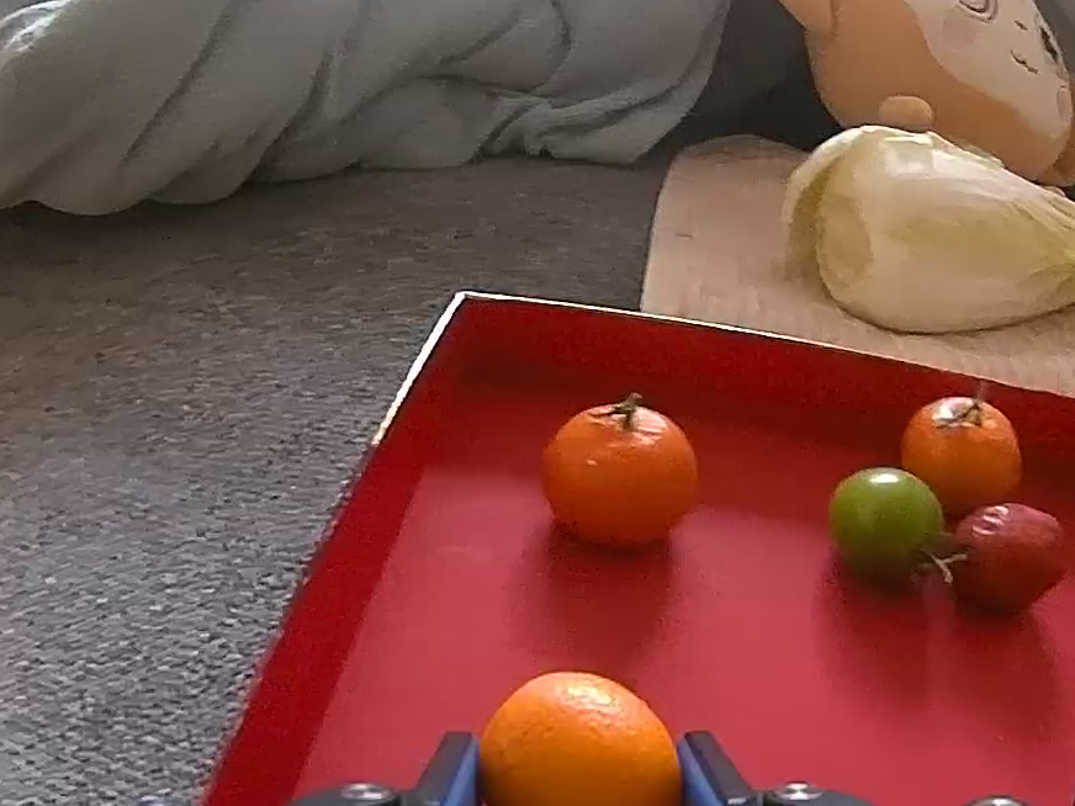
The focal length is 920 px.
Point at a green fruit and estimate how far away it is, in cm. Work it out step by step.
Position in the image: (886, 521)
Endpoints: (880, 467), (893, 583)
Size in pixels = √((893 - 880)² + (583 - 467)²) = 117 px
True size ≈ 3.2 cm
Distance from the camera = focal length · true size / size in pixels = 920 · 3.2 / 117 = 25.2 cm
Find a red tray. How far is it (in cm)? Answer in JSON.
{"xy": [313, 661], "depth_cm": 19.3}
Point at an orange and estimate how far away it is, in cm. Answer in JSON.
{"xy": [581, 774], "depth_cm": 13.7}
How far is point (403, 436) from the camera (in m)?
0.244
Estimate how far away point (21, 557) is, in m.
0.236
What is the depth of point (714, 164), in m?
0.489
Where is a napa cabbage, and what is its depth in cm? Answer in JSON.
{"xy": [942, 248], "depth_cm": 33.4}
